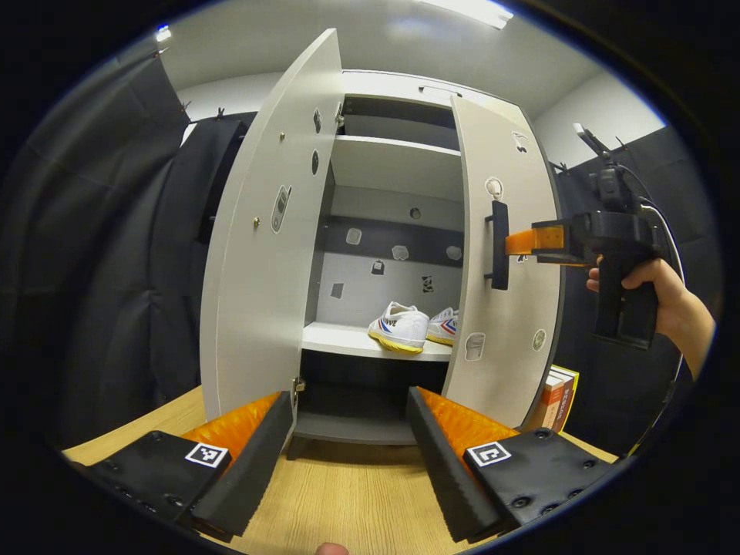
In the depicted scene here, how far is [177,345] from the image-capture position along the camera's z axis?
690mm

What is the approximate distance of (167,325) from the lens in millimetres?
659

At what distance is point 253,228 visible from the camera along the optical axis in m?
0.167

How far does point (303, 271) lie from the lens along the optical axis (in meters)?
0.343

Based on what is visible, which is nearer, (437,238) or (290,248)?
(290,248)

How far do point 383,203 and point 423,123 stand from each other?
291mm

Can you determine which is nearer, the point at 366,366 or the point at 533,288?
the point at 533,288

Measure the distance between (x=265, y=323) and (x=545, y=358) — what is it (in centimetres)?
47.3

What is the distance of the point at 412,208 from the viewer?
2.238ft

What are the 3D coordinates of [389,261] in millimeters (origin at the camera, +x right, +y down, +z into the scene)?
(54, -49, 673)

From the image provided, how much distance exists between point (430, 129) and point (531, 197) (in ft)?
1.201

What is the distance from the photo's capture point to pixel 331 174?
1.907 feet

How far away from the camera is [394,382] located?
67.0 centimetres

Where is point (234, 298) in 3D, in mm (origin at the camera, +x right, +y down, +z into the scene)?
(-93, 17, 151)

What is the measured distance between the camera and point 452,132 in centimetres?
54.1

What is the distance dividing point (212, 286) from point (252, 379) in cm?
11.5

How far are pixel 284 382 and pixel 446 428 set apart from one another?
0.267 m

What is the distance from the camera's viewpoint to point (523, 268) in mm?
345

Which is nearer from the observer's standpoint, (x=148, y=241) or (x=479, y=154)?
(x=479, y=154)

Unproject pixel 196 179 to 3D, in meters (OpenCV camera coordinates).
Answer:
(-0.673, -0.447, 0.726)

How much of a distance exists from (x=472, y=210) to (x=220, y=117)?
4.058 feet
